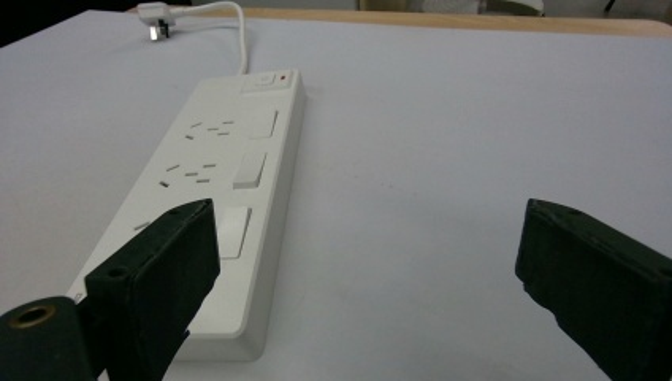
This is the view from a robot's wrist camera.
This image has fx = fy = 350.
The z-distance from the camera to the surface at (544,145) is 21.2 cm.
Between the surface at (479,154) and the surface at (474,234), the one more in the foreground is the surface at (474,234).
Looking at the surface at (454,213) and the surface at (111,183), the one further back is the surface at (111,183).
